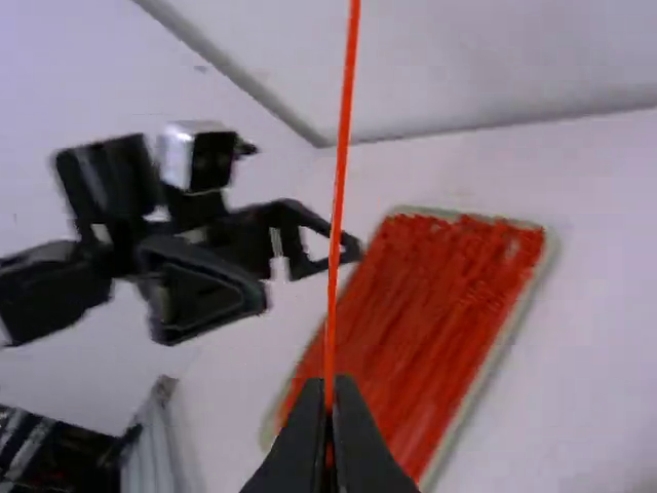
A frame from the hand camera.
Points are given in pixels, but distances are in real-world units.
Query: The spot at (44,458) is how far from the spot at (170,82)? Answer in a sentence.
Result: The spot at (44,458) lies at a distance from the spot at (170,82) of about 160.3 centimetres.
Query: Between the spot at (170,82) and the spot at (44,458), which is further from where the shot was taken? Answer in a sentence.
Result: Of the spot at (44,458) and the spot at (170,82), the one sitting further away is the spot at (44,458).
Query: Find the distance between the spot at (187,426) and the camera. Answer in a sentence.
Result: The camera is separated from the spot at (187,426) by 72.9 centimetres.
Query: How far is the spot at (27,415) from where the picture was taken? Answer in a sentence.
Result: The distance from the camera to the spot at (27,415) comes out to 152.8 centimetres.
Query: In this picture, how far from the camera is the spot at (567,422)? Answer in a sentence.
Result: The distance from the camera to the spot at (567,422) comes out to 28.6 centimetres.
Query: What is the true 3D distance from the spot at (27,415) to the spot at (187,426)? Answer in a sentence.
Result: Taking depth into account, the spot at (27,415) and the spot at (187,426) are 124.3 centimetres apart.
